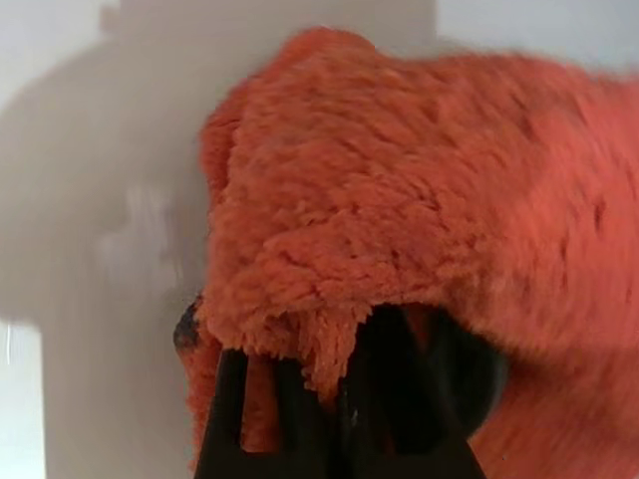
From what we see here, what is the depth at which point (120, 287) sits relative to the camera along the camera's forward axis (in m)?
0.141

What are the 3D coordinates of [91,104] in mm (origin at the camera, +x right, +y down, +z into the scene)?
(-51, -30, 142)

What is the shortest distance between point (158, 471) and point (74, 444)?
0.020 metres

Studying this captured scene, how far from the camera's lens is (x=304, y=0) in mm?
149

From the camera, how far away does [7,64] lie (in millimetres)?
140

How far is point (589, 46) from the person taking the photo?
0.498 feet

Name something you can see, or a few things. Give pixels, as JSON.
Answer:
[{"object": "towel", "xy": [486, 237]}]

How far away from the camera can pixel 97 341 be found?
140 millimetres

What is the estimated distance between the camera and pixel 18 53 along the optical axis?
140 millimetres

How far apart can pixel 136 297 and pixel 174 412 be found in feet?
0.092

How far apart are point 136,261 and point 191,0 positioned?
6.0 centimetres

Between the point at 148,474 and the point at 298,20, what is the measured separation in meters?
0.109

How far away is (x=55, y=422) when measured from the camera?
0.452ft

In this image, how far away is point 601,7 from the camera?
15.2cm

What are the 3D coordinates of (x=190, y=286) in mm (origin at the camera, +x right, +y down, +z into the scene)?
(-29, 11, 144)
